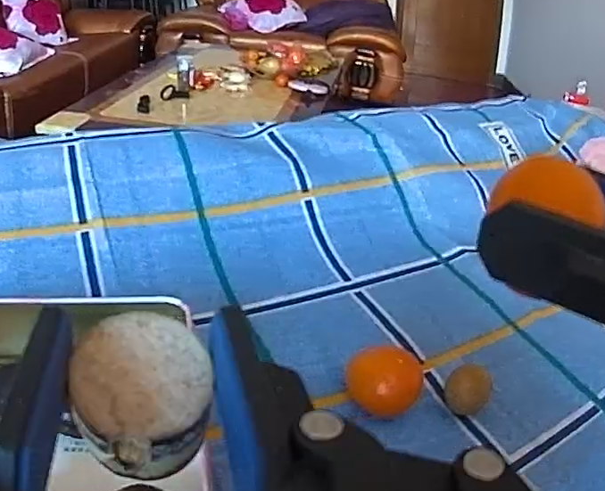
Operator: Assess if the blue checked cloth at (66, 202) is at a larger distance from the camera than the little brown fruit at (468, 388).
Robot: Yes
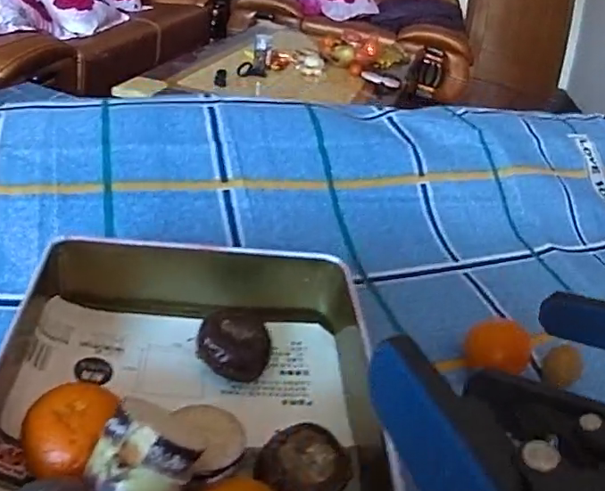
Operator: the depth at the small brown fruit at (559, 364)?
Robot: 286 mm
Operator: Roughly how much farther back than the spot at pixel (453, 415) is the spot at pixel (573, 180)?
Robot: 383 mm
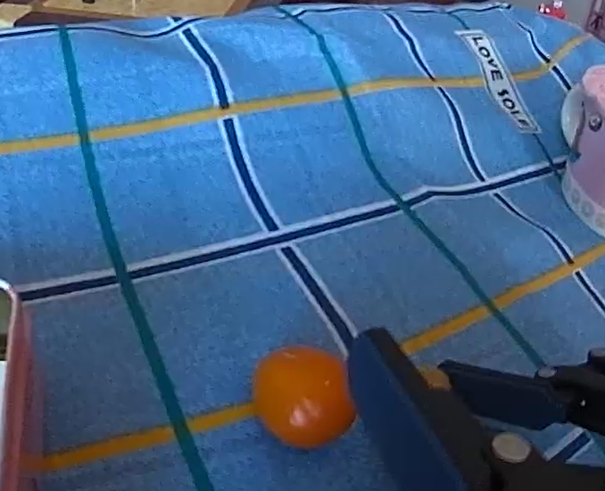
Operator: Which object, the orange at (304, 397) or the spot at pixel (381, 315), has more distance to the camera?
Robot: The spot at pixel (381, 315)
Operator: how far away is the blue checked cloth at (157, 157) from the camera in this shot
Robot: 269 mm
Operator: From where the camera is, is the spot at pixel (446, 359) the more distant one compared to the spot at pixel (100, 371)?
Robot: Yes
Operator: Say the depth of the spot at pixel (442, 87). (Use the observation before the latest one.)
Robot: 3122 mm
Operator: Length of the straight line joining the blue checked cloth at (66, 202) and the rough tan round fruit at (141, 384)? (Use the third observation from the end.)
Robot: 254 mm
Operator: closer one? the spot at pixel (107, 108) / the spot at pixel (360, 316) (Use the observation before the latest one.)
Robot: The spot at pixel (360, 316)
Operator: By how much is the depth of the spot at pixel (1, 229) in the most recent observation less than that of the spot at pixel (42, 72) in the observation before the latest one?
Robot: 1542 mm
